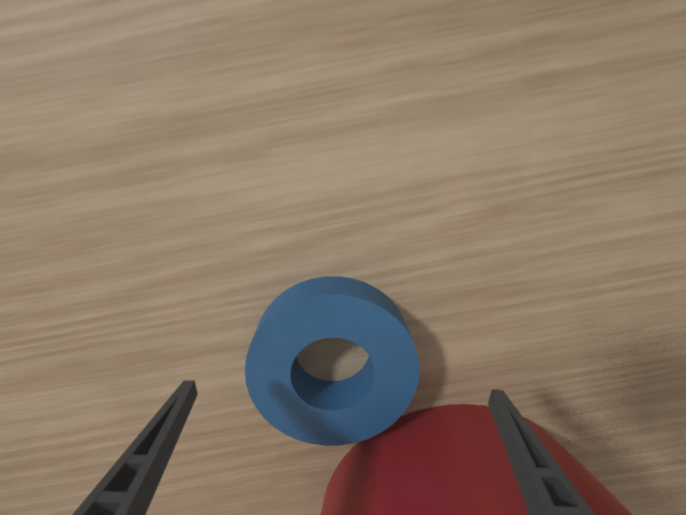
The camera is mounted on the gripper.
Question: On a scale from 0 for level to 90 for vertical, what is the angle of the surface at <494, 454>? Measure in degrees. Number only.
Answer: 82

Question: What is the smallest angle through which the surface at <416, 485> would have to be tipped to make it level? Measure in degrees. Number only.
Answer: 83

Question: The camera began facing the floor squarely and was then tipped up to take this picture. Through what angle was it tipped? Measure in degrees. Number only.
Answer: 17

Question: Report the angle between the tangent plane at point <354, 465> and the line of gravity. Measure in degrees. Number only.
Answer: 9

